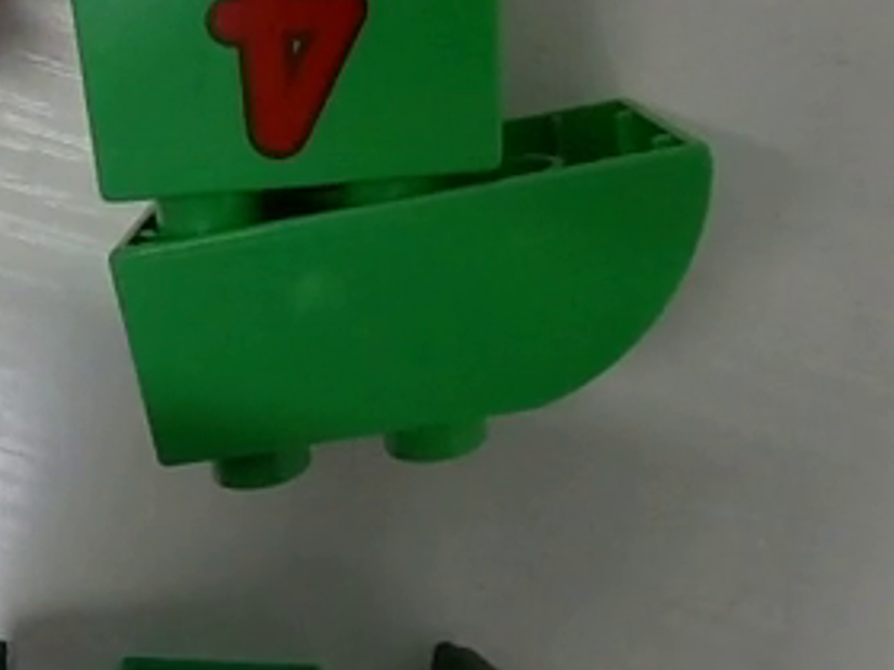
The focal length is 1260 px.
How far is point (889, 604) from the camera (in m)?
0.142
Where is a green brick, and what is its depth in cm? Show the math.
Position in the image: (410, 110)
Edges: (83, 75), (499, 33)
Size in pixels = √((499 − 83)² + (75 − 33)²) = 418 px
Physical size ≈ 3.1 cm
Depth = focal length × physical size / size in pixels = 1260 × 3.1 / 418 = 9.3 cm
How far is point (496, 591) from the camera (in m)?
0.145
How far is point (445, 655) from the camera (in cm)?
14.1
